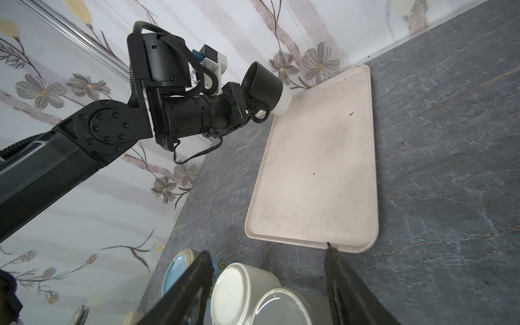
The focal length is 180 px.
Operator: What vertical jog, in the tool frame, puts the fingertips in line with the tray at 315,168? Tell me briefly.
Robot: Move 0.101 m down.
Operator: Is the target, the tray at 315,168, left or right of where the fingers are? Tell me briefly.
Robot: Going by the photo, right.
